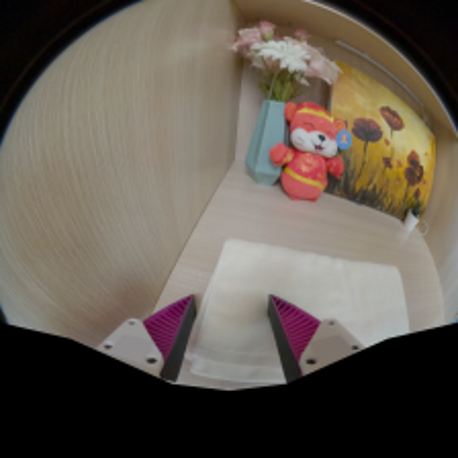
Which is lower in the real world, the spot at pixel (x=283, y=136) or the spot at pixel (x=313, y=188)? The spot at pixel (x=313, y=188)
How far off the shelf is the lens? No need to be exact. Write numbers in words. Two hundred two millimetres
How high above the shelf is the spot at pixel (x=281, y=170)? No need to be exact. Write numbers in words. Fifty-one millimetres
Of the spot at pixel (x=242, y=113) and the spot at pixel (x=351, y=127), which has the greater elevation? The spot at pixel (x=351, y=127)
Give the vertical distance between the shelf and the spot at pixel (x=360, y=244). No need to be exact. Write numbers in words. Zero millimetres
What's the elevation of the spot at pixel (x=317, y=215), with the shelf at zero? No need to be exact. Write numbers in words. Zero millimetres
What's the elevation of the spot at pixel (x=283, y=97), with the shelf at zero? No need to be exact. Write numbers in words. Two hundred ten millimetres
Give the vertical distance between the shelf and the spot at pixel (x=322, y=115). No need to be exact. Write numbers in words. One hundred ninety-four millimetres
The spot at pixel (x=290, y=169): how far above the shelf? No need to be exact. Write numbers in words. Sixty-six millimetres
